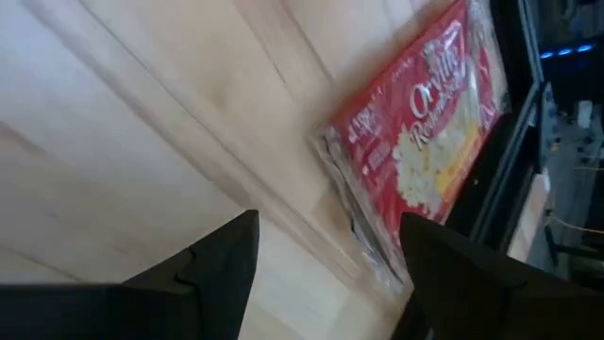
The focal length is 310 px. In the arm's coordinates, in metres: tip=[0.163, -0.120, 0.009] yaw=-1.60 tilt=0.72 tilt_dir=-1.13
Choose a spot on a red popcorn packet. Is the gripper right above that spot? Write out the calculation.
Red popcorn packet: pixel (426, 150)
Spot straight below the gripper: (287, 212)
Offset right in the image ≈ 0.091 m
Offset up in the image ≈ 0.027 m
Image right, in the arm's axes = (cos(yaw), sin(yaw)) = (cos(-1.60), sin(-1.60)) = (-0.029, -1.000)
Image up, in the arm's axes = (-sin(yaw), cos(yaw)) = (1.000, -0.029)
Move = offset right × image right + offset up × image up = 0.091 × (-0.029, -1.000) + 0.027 × (1.000, -0.029) = (0.024, -0.092) m
Target = tip + move = (0.163, -0.120) + (0.024, -0.092) = (0.187, -0.212) m
Distance to move = √(0.024² + (-0.092)²) = 0.095 m
Lined up (within 0.02 m)? 0.095 ≥ 0.02, so no
